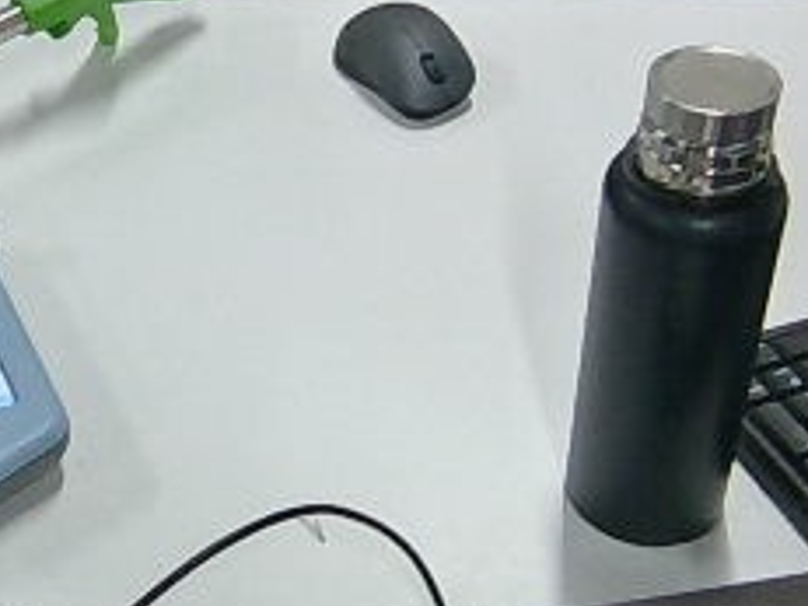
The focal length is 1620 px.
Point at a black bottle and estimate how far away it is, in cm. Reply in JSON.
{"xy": [694, 190], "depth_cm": 61.1}
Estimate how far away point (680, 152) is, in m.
0.605
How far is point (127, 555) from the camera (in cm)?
72.9
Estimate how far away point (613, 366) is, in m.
0.667
